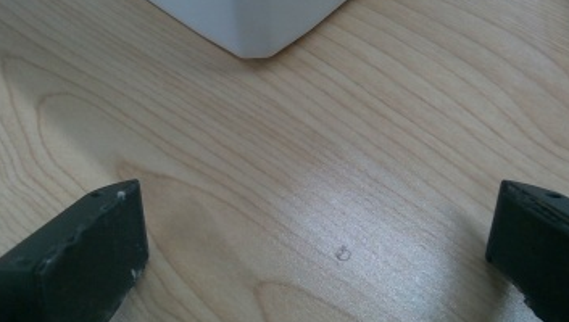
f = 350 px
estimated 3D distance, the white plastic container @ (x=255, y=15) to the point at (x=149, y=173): 5.7 cm
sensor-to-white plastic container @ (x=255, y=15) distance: 9.8 cm
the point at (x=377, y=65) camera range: 12.9 cm
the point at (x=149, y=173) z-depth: 10.9 cm
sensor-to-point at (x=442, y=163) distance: 11.0 cm
